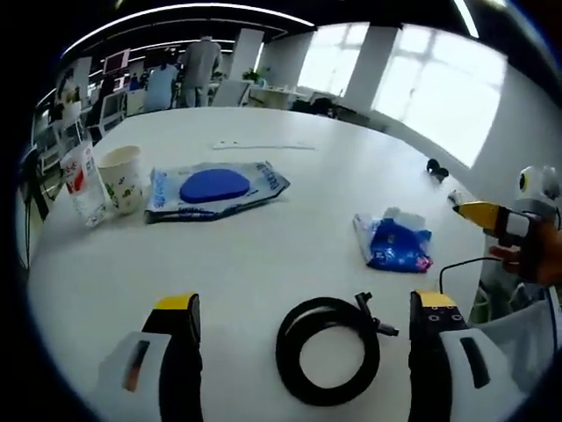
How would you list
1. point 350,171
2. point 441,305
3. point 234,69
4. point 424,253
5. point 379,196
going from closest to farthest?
1. point 441,305
2. point 424,253
3. point 379,196
4. point 350,171
5. point 234,69

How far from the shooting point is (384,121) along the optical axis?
7.579ft

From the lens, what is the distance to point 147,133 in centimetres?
40.0

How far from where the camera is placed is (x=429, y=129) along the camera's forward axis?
1786 millimetres

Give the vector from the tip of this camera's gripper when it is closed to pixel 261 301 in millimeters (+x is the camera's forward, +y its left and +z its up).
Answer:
(40, 33, -32)

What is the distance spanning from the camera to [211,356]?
0.362 ft

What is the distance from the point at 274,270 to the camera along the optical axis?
0.20 metres

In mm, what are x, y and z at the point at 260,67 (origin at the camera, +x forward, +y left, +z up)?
(4138, 1119, 4436)

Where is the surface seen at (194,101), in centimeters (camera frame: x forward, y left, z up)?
(186.7, 139.6, 154.8)

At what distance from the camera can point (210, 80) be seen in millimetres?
1791

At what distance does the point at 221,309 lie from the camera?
14.7cm

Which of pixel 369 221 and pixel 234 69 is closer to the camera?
pixel 369 221

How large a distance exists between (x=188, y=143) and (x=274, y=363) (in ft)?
1.57

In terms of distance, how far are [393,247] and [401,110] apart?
2732 mm

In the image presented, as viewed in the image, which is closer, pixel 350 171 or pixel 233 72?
pixel 350 171

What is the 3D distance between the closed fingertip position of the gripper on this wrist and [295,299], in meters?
0.06

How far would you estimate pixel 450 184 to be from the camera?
905 millimetres

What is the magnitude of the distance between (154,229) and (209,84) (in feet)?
8.64

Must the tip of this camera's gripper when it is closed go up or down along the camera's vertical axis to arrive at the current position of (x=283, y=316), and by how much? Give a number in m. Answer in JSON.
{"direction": "down", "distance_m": 0.044}

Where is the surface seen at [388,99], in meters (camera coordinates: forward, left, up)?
(2.159, -1.368, 1.759)

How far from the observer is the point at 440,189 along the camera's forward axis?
671 millimetres

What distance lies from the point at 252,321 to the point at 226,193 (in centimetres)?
17.8

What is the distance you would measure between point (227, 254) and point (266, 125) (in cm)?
56.8

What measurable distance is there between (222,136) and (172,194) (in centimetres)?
29.5

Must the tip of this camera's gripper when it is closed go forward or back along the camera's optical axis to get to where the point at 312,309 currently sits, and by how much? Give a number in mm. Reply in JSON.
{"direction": "forward", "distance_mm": 40}

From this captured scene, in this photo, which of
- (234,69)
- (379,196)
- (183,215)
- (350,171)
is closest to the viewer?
(183,215)

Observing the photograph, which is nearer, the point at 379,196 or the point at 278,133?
the point at 379,196
